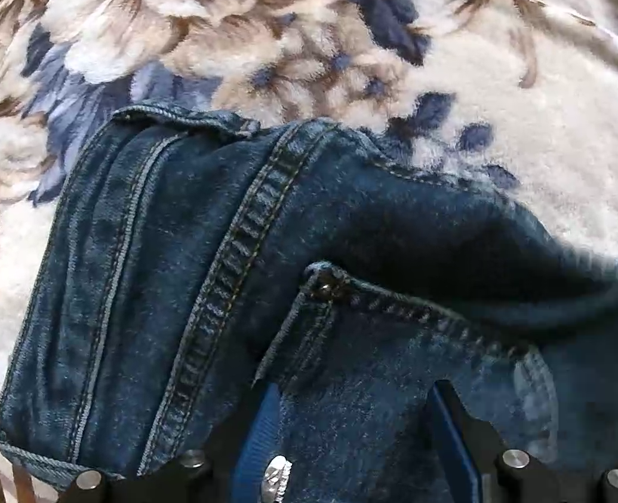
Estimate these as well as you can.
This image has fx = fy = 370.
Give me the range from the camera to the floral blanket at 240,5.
~14.5 centimetres.

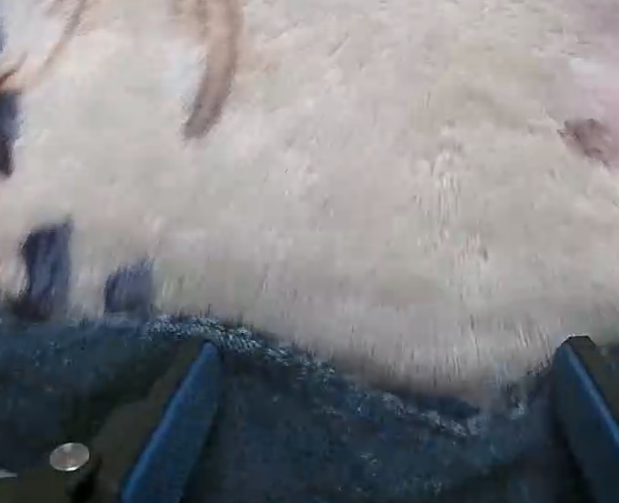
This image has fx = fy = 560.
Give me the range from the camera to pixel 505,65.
~10.3 centimetres.

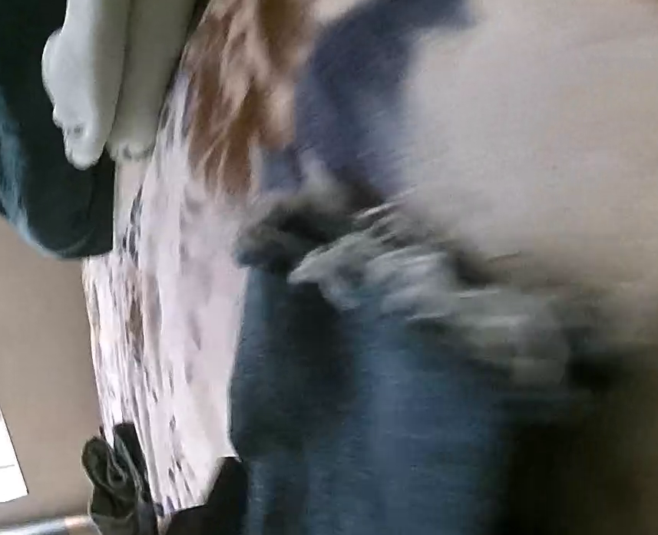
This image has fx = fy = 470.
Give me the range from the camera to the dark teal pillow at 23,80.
~43.0 centimetres.

